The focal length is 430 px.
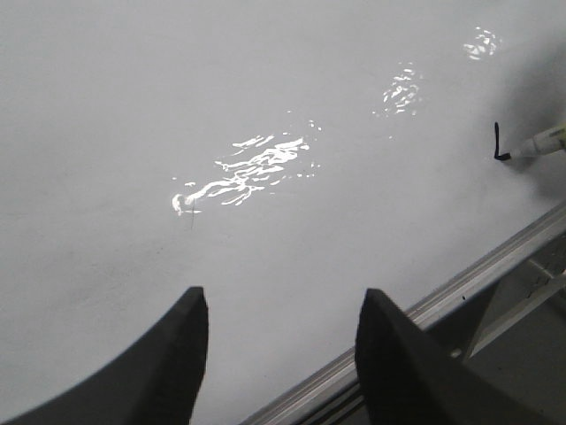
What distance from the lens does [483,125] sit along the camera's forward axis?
30.8cm

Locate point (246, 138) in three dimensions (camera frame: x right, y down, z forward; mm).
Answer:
(-22, -33, 255)

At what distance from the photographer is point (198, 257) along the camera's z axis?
0.817ft

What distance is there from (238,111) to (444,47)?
0.489 feet

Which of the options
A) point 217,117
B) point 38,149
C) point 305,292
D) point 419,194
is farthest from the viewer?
point 419,194

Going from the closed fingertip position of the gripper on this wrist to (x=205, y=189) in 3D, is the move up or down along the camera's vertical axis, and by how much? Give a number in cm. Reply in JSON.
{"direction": "up", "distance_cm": 3.6}

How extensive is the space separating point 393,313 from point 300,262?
17.3 cm

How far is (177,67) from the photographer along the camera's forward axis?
0.240 m

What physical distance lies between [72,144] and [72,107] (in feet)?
0.062

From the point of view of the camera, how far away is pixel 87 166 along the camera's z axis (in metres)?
0.229

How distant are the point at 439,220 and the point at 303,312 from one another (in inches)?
4.49

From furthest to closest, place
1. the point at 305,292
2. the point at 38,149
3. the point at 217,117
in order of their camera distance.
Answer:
1. the point at 305,292
2. the point at 217,117
3. the point at 38,149

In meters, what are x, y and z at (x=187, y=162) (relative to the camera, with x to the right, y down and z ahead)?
(-0.054, -0.018, 0.244)

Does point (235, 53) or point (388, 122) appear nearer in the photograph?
point (235, 53)

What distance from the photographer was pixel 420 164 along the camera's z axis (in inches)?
11.56

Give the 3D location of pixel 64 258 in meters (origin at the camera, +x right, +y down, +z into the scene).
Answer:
(-0.113, 0.033, 0.227)

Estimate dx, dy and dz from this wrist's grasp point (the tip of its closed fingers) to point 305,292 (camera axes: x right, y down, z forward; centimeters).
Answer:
(1.4, 2.8, 15.5)

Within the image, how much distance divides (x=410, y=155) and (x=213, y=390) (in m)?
0.191

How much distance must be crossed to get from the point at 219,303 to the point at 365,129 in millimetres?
140

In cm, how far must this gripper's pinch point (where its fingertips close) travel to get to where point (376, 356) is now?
2.9

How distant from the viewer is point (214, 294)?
0.830ft

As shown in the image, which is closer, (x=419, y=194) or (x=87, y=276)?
(x=87, y=276)

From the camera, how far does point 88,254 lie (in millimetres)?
231

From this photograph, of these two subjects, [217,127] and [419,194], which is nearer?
[217,127]

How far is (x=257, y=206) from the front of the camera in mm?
259

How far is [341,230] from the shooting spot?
10.93 inches

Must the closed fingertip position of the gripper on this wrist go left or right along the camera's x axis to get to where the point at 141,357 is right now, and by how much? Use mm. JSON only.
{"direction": "left", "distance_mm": 25}
